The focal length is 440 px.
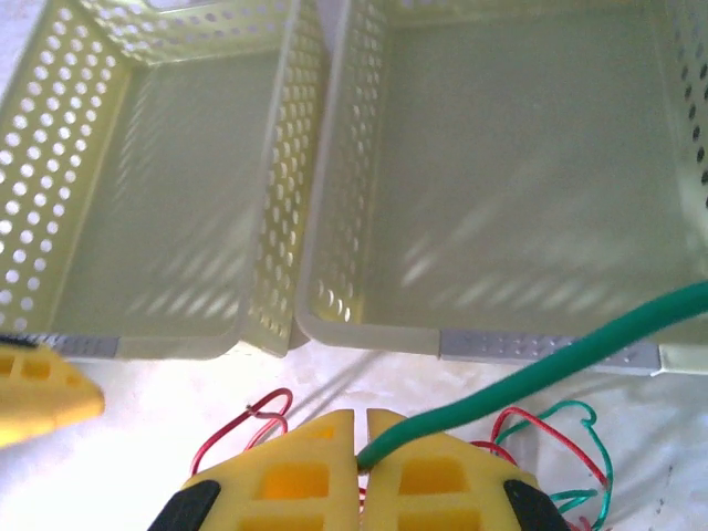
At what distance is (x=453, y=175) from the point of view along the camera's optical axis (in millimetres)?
293

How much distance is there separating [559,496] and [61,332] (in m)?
0.339

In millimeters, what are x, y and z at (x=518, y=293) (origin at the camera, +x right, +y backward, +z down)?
(97, -256, 14)

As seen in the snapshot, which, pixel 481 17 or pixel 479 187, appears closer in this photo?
pixel 479 187

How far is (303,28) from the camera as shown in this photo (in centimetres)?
27.6

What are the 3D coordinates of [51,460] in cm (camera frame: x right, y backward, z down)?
(-19.8, -28.1, 12.5)

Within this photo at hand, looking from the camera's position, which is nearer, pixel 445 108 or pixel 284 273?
pixel 284 273

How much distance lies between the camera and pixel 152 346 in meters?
0.201

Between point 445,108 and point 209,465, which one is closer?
point 209,465

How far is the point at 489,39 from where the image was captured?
0.327 metres

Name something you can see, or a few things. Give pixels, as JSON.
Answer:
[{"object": "green cable", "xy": [531, 376]}]

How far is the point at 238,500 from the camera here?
0.195 feet

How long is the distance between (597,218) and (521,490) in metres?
0.243

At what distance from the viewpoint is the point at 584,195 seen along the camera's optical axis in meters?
0.268

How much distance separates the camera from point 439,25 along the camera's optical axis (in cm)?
34.0

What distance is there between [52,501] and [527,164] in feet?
1.220

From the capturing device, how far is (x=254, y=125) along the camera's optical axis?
0.345 m

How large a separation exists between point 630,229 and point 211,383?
27.3cm
